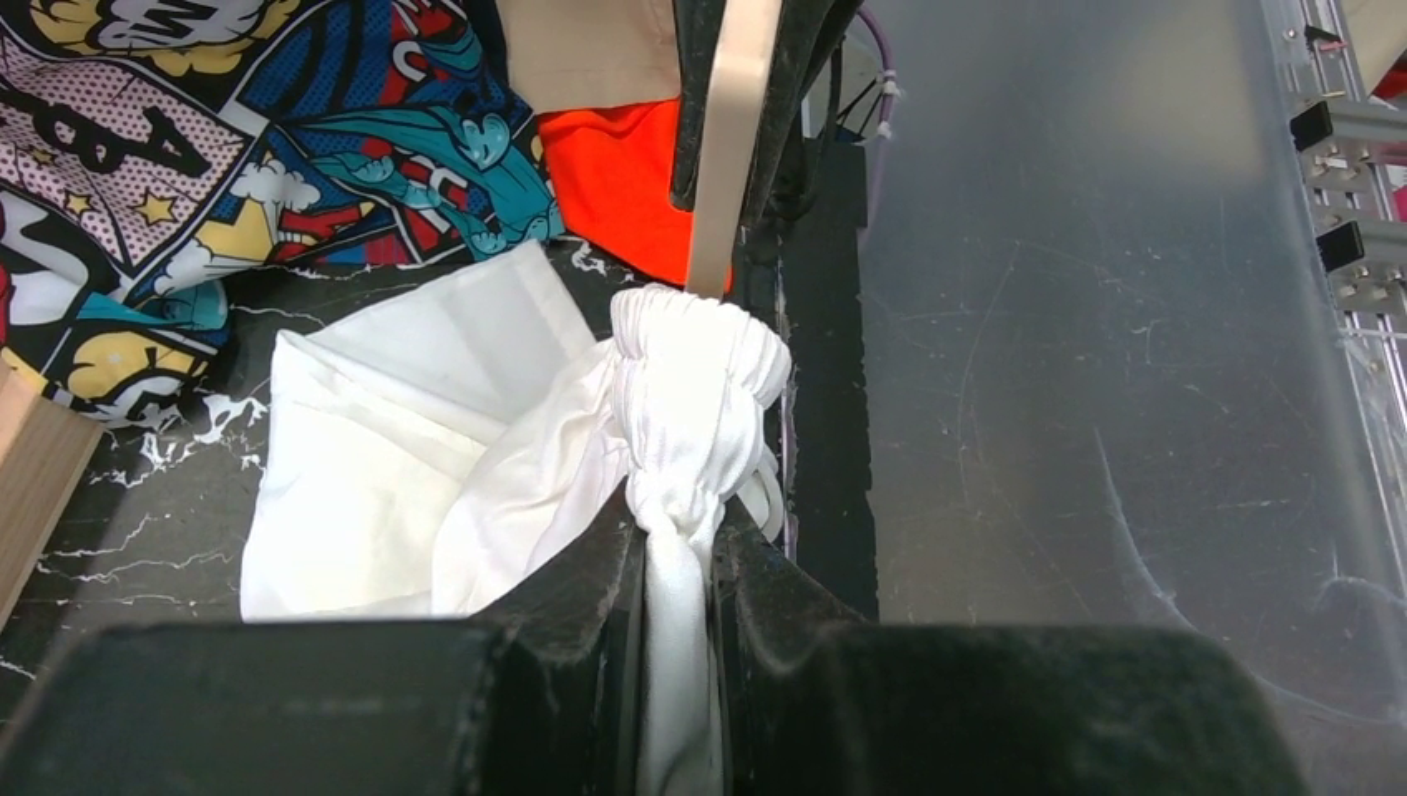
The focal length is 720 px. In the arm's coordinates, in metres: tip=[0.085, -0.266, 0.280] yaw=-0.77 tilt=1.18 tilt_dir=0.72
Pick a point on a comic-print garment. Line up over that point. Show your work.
Comic-print garment: at (241, 133)
Spot straight below the gripper: (679, 490)
Offset right in the picture ≈ -0.201 m
Offset up in the picture ≈ 0.222 m
Picture right, in the arm's axes = (cos(yaw), sin(yaw)) = (cos(-0.77), sin(-0.77)) = (0.718, -0.696)
Picture up, in the arm's axes = (-sin(yaw), cos(yaw)) = (0.696, 0.718)
Move = offset right · picture right + offset up · picture up = -0.201 · (0.718, -0.696) + 0.222 · (0.696, 0.718) = (0.010, 0.299) m
Goal = tip + move = (0.085, -0.266) + (0.010, 0.299) = (0.095, 0.033) m
Length of the move = √(0.010² + 0.299²) = 0.299 m
Lined up already (within 0.02 m)? 0.299 ≥ 0.02, so no
